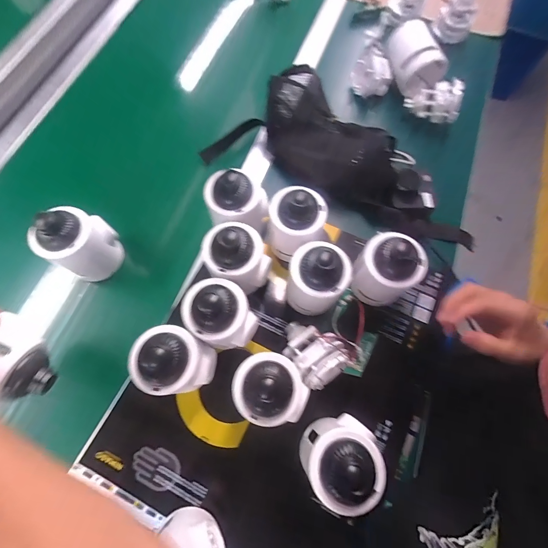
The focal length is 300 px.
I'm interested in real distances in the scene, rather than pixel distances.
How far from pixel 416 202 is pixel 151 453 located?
0.520 metres

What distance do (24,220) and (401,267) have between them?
0.754 m

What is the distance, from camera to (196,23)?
0.823m

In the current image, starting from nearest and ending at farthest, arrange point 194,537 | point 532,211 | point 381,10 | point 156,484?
point 194,537 → point 156,484 → point 381,10 → point 532,211

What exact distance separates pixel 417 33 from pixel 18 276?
0.930 m

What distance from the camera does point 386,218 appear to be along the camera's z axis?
19.26 inches

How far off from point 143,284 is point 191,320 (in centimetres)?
27.3

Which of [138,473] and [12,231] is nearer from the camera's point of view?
[138,473]

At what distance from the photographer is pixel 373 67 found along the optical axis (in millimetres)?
516

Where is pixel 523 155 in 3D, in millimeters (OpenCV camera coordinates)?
(1198, -569, 1444)

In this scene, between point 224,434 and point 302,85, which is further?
point 302,85

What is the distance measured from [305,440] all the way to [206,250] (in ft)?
0.883

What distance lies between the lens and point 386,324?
439 mm

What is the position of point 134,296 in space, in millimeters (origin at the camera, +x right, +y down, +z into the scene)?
(-259, 42, 558)

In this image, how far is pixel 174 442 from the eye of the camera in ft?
1.304

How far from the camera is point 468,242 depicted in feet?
1.591

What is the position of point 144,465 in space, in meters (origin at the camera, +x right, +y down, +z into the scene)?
(-0.164, 0.243, 0.382)

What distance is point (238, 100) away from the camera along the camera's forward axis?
1.012 meters

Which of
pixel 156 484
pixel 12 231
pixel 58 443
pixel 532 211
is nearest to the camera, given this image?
pixel 156 484

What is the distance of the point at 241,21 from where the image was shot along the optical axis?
73.2 centimetres

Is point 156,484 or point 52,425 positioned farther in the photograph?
point 52,425

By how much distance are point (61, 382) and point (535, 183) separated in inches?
81.17

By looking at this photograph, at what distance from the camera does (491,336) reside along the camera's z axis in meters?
0.310
